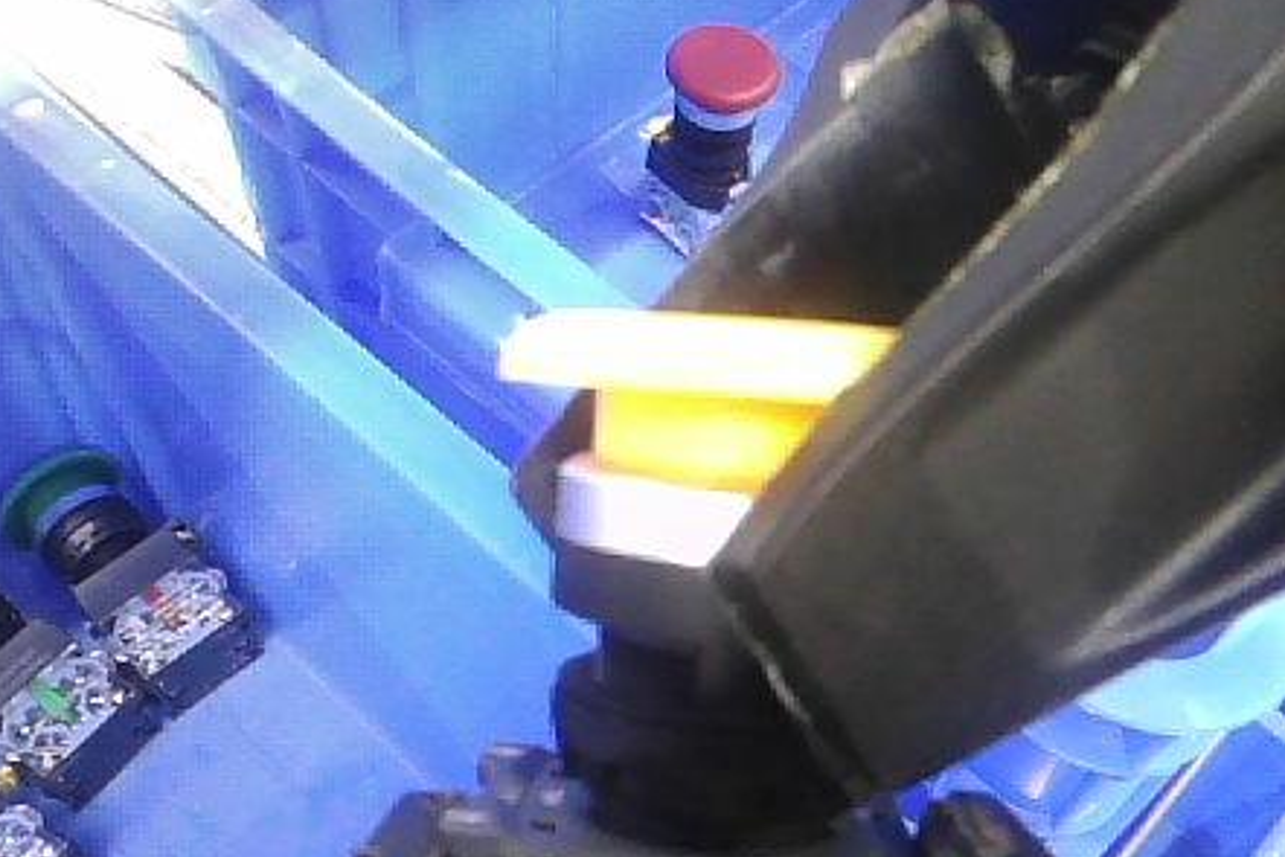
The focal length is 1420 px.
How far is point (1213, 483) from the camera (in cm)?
9.0
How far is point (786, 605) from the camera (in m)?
0.090
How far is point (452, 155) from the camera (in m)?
0.491
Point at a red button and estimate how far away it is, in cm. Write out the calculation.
Location: (719, 65)
Edge pixels: (667, 68), (780, 68)
Apparent span = 780 - 667 = 113 px
Physical span ~ 3.8 cm
Distance = focal length * physical span / apparent span = 1420 * 3.8 / 113 = 47.8 cm
